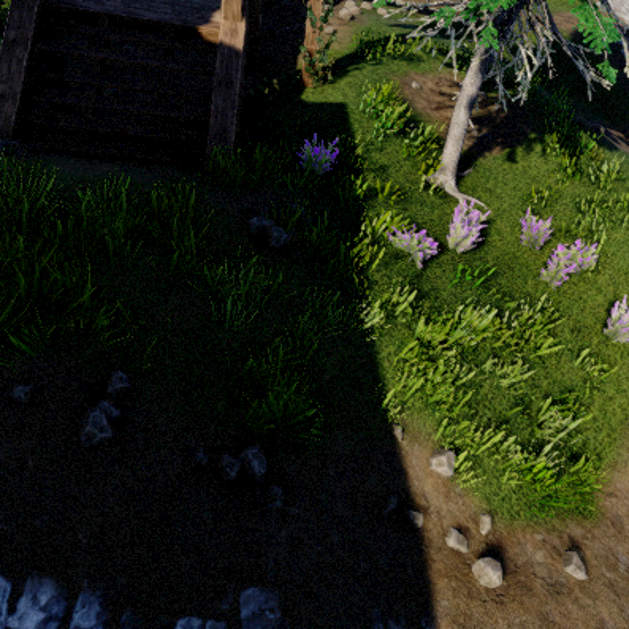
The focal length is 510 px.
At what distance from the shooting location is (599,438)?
6470 mm

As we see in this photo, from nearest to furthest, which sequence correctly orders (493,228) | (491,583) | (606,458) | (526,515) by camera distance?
(491,583)
(526,515)
(606,458)
(493,228)

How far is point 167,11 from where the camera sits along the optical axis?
343 inches

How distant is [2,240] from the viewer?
4715mm

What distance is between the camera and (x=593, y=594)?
511 centimetres

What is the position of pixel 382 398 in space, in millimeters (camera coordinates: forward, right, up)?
(5665, 792, -935)

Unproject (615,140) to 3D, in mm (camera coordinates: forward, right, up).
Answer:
(11838, 7480, 4326)

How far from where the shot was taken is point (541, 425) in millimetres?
6322

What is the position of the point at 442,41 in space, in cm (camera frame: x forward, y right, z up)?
(1330, 352, 738)

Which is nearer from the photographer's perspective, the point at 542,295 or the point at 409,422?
the point at 409,422

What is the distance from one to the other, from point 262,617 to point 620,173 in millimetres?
9969

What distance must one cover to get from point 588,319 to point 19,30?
9542 mm

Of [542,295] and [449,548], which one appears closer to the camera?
[449,548]

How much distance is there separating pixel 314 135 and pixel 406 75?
180 inches

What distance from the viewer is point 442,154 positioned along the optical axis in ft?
29.3

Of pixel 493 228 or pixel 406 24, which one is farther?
pixel 406 24

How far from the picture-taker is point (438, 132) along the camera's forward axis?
34.5 ft

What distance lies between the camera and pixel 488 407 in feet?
20.1

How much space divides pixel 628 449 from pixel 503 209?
466cm

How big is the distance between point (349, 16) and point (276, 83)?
4.43m

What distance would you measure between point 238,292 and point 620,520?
5173 mm

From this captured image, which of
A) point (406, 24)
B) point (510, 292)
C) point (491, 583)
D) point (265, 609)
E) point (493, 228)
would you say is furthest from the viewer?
point (406, 24)

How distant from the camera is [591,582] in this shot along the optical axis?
205 inches
